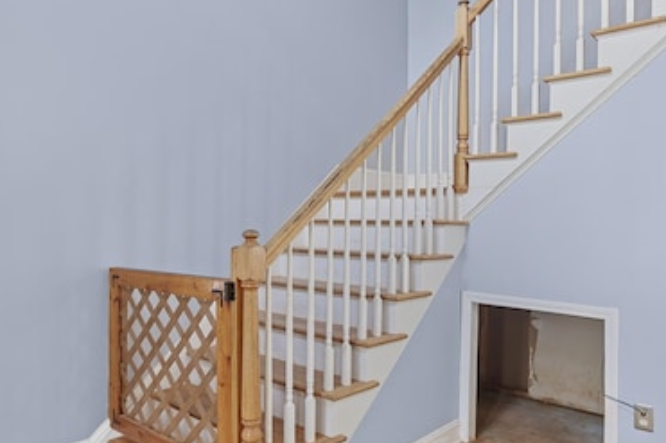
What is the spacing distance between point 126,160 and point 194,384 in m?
1.15

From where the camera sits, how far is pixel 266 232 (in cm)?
334

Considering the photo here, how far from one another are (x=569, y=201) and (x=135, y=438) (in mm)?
2385

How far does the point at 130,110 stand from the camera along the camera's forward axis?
2635 mm

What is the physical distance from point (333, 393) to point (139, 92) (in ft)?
5.75

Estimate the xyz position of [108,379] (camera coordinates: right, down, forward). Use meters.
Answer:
(-1.10, 0.78, 2.57)

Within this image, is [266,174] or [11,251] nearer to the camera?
[11,251]

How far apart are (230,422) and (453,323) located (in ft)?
4.98

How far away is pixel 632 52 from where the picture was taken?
2474 millimetres

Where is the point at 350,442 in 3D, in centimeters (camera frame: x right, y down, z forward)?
(8, 98, 235)

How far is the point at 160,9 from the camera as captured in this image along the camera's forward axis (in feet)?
9.11

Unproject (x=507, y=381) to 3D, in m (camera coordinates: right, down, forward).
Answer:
(1.36, 1.25, 4.14)

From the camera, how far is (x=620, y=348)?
2533 mm

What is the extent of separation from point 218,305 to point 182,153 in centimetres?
118

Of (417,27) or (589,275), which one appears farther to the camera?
(417,27)

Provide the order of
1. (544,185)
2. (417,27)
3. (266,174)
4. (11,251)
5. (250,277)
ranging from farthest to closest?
(417,27) → (266,174) → (544,185) → (11,251) → (250,277)

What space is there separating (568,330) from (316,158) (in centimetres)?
219

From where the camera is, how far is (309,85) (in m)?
3.66

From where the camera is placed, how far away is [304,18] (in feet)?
11.9

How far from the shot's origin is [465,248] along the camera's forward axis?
3.05 meters

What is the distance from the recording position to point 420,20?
4.47 metres

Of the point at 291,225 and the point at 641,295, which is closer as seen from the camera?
the point at 291,225

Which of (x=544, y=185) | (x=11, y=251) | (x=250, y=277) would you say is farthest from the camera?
(x=544, y=185)
